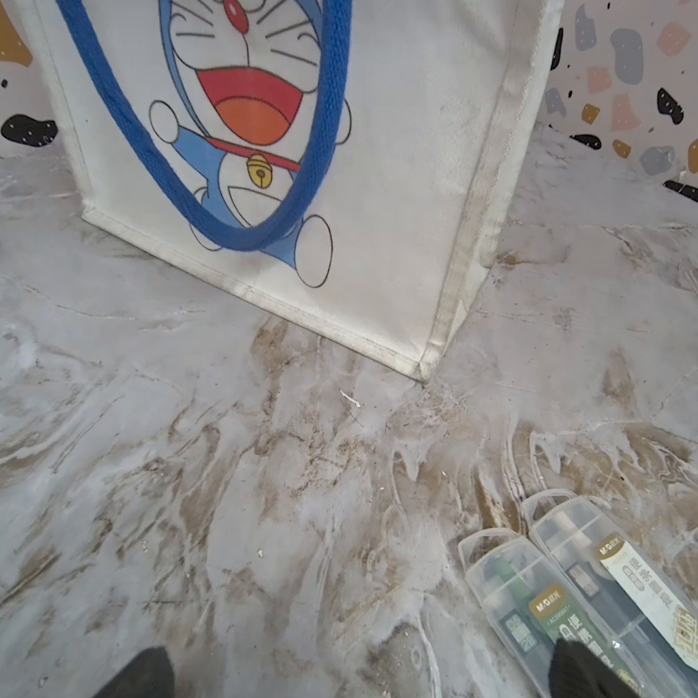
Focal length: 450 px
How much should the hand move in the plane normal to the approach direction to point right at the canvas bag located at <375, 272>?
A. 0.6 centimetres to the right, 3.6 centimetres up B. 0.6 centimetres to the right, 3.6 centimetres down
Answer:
A
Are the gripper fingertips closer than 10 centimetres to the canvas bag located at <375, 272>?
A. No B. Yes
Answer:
A
